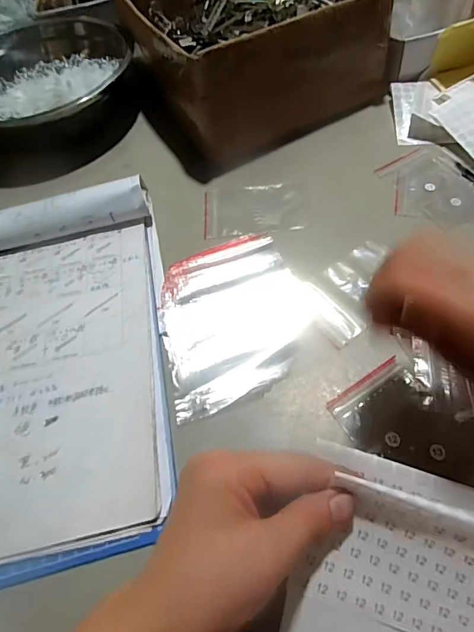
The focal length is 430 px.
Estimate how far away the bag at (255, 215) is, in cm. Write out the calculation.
Edge pixels: (203, 217), (306, 206)
Real size ≈ 10.8 cm
Apparent size = √((306 - 203)² + (217 - 206)²) = 104 px
Depth = focal length × real size / apparent size = 430 × 10.8 / 104 = 44.7 cm
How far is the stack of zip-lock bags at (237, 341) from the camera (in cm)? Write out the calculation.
Edge pixels: (236, 239), (236, 403)
Real size ≈ 14.0 cm
Apparent size = 403 - 239 = 164 px
Depth = focal length × real size / apparent size = 430 × 14.0 / 164 = 36.7 cm
